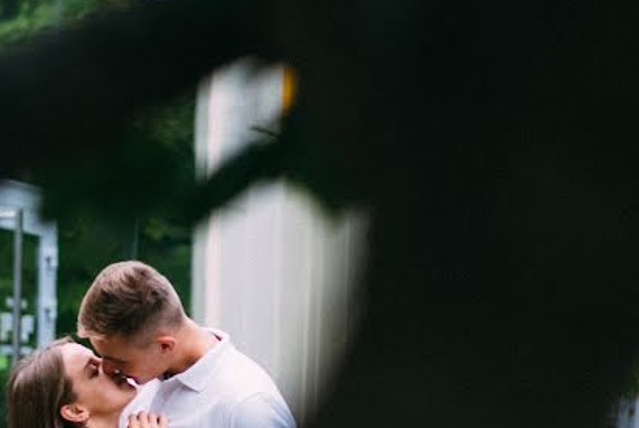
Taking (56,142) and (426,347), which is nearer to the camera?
(426,347)

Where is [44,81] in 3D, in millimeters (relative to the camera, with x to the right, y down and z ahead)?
(-251, -121, 1949)

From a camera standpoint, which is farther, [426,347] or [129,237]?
[129,237]

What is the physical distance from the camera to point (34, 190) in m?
3.15

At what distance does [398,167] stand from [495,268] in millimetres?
74

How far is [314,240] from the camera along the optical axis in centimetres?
340

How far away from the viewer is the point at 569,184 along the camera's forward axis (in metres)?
1.10

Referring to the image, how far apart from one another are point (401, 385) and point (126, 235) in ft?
8.01

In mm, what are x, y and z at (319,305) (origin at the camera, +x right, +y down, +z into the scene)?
(0, 62, 1435)

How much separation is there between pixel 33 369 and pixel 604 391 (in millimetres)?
3573

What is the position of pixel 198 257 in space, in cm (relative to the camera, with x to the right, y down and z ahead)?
(-78, 28, 1379)

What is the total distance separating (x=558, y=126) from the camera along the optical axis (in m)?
1.11

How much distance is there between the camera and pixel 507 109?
1118 mm

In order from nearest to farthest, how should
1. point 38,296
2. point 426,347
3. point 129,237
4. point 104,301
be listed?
point 426,347, point 129,237, point 104,301, point 38,296

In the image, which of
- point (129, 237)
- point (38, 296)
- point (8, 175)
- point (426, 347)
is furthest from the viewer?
point (38, 296)

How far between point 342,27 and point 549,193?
148 millimetres

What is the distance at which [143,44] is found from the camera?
6.78 ft

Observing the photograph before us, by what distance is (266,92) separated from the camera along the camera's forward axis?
293cm

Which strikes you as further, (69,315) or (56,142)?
(69,315)

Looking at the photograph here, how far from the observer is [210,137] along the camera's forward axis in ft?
12.9

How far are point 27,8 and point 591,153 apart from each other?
33.9ft

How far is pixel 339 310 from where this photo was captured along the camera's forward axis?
118 centimetres

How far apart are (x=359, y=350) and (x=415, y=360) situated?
0.11 feet
